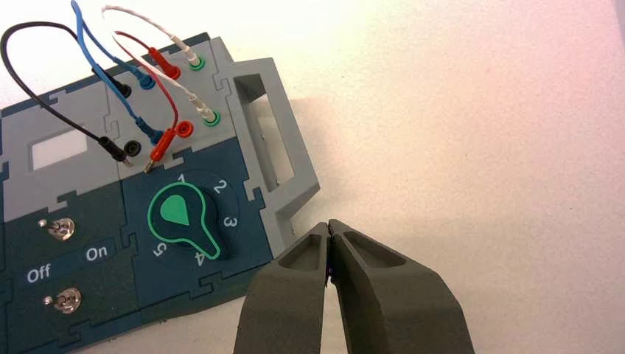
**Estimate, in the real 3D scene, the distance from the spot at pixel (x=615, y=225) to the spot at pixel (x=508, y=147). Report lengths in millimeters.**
107 mm

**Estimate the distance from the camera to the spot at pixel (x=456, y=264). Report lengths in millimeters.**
277 mm

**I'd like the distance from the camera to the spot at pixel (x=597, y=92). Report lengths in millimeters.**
308 mm

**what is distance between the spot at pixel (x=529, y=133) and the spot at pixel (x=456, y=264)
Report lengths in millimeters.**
150 mm

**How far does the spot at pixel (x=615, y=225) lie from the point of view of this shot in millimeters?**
272 mm

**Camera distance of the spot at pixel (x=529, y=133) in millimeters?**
304 mm

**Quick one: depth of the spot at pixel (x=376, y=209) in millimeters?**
300 mm

